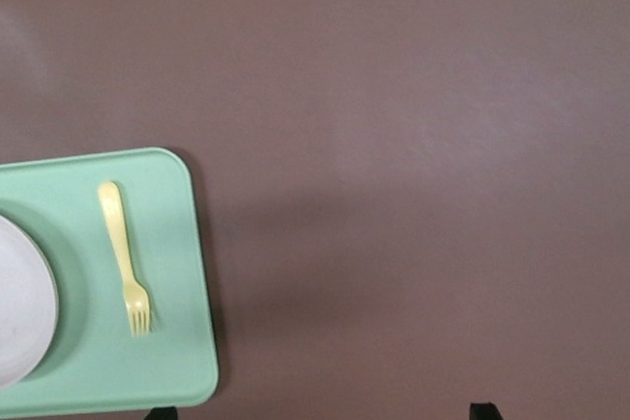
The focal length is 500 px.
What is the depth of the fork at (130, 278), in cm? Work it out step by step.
True span ≈ 16.1 cm
Opposite edges: (107, 181), (144, 335)
Span in pixels = √((144 − 107)² + (335 − 181)²) = 158 px
Depth = focal length × true span / span in pixels = 500 × 16.1 / 158 = 50.9 cm
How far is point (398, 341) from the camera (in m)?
0.497
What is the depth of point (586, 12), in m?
0.447
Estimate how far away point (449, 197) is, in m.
0.476
